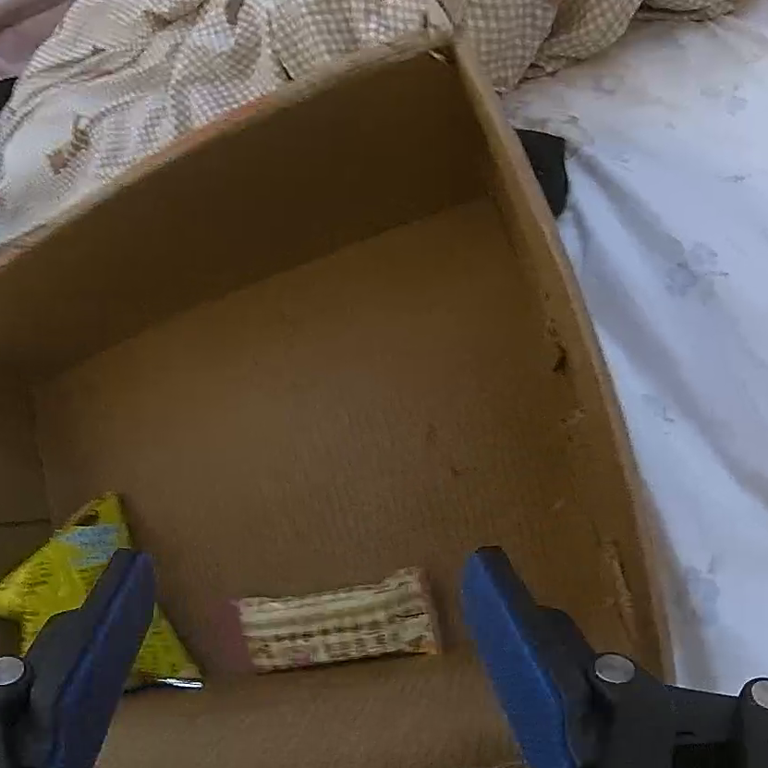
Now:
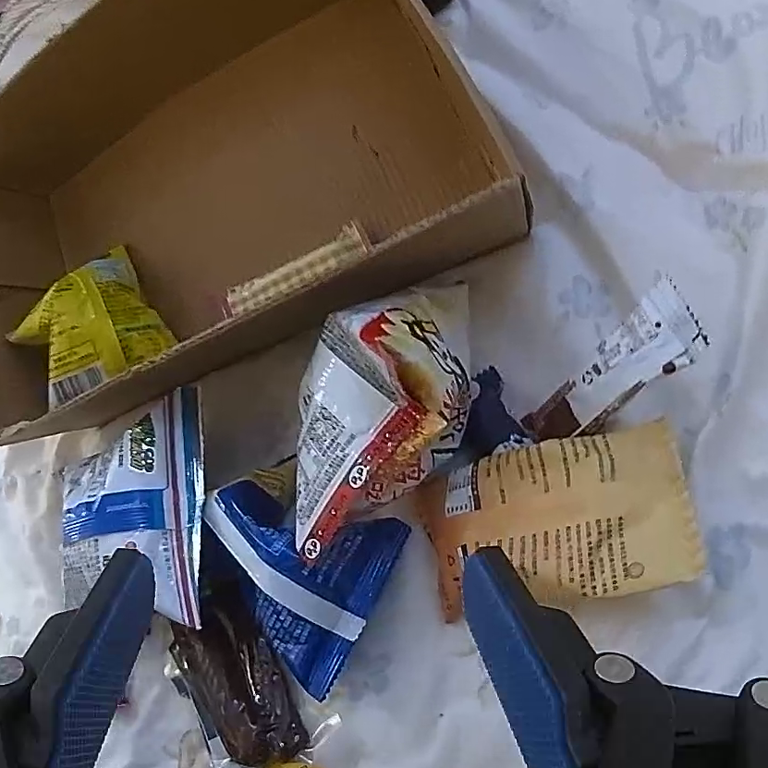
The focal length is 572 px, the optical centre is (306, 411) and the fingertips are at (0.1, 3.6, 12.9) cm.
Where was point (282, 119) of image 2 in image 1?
[335, 385]
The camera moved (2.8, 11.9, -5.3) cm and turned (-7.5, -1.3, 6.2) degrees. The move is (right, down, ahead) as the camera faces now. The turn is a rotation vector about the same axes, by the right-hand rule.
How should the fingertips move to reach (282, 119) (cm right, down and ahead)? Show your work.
Match in image 1: (335, 385)
Lens distortion: too large to triangulate
Estimated depth ≈ 28.6 cm
Right of the camera ≈ -1.3 cm
Down from the camera ≈ -16.1 cm
From the fingertips = (right, down, depth) - fingertips = (-1.3, -16.1, 28.6) - (0.1, 3.6, 12.9) = (-1.4, -19.7, 15.7) cm
Between the fingers? no
